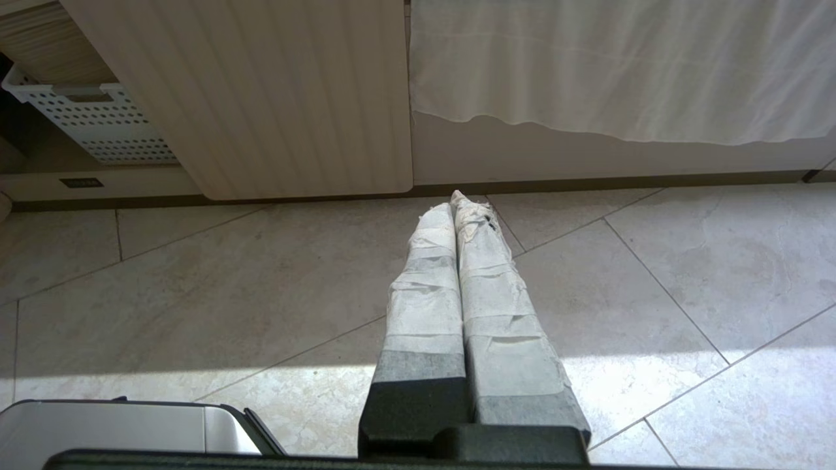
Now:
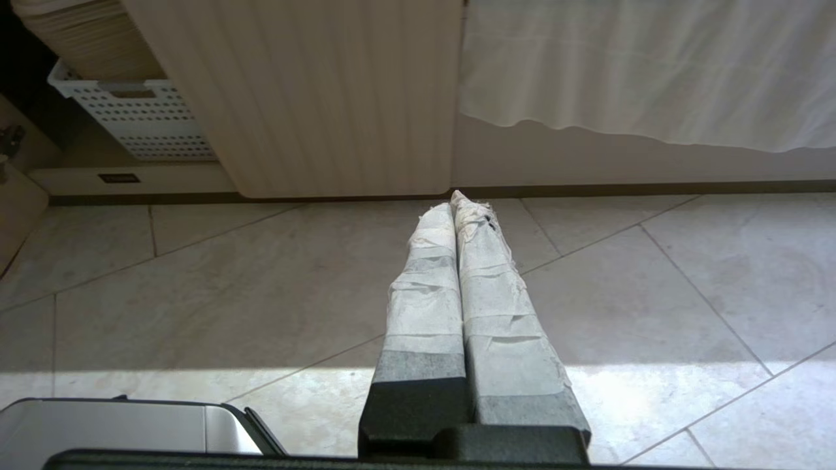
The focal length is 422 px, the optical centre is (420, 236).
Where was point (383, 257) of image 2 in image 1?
[348, 256]
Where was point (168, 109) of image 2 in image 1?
[127, 113]
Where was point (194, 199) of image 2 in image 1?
[161, 202]
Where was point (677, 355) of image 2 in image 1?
[637, 346]
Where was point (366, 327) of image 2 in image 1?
[329, 326]
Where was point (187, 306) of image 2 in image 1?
[151, 309]
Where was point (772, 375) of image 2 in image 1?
[729, 363]
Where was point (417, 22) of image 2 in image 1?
[361, 21]
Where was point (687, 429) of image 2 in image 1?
[645, 419]
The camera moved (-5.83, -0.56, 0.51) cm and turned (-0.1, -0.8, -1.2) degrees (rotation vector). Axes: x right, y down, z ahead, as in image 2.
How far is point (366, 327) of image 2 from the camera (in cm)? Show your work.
In image 1: (329, 326)
Lens distortion: small
Without the rotation = (329, 326) rotated by (0.1, 0.8, 1.2) degrees = (333, 323)
Disparity in x = 333 - 366 = -33 px
Pixels from centre = 333 - 420 = -87 px
Depth = (focal length · move right - pixels from centre · move ahead) / disparity = (422 · (-5.83) - (-87) · 0.51) / (-33) = (-2460.26 - (-44.37)) / (-33) = -2415.89 / (-33) = 73.2 cm
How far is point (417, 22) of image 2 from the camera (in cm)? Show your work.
In image 1: (361, 21)
Lens distortion: small
Without the rotation = (361, 21) rotated by (0.1, 0.8, 1.2) degrees = (371, 19)
Disparity in x = 371 - 417 = -46 px
Pixels from centre = 371 - 420 = -49 px
Depth = (focal length · move right - pixels from centre · move ahead) / disparity = (422 · (-5.83) - (-49) · 0.51) / (-46) = (-2460.26 - (-24.99)) / (-46) = -2435.27 / (-46) = 52.9 cm
